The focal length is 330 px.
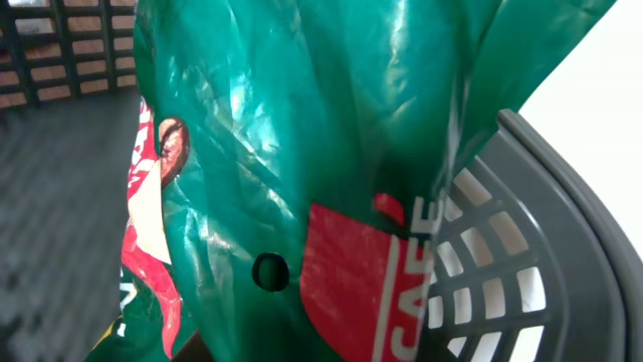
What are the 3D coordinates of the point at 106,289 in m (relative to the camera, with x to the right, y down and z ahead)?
(-0.176, 0.091, 0.269)

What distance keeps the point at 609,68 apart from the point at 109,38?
0.39m

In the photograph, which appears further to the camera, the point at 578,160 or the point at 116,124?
the point at 116,124

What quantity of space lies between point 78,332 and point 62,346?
0.46 inches

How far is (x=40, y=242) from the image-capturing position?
0.27m

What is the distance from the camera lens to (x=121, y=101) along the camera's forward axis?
1.139 ft

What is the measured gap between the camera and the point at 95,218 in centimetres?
29.4

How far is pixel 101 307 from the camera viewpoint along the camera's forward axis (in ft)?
0.86

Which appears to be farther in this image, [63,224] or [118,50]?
[118,50]

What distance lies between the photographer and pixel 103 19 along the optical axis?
10.91 inches

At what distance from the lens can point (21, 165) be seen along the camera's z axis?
0.29 metres

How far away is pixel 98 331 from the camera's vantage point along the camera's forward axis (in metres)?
0.25

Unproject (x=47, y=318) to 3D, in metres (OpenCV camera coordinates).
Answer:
(-0.204, 0.104, 0.243)

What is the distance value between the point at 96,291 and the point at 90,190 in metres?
0.10

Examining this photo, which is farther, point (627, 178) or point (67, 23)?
point (67, 23)

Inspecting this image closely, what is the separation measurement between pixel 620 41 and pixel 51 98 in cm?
45.8

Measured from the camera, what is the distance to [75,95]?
31.9 centimetres

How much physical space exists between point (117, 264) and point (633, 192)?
0.41 meters

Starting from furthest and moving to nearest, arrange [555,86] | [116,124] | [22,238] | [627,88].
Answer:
[116,124] → [22,238] → [555,86] → [627,88]

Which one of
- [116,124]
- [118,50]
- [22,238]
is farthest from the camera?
[116,124]

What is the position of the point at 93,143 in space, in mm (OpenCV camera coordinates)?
(-227, -36, 327)

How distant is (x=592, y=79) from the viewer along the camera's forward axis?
0.724ft

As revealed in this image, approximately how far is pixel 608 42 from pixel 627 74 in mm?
24
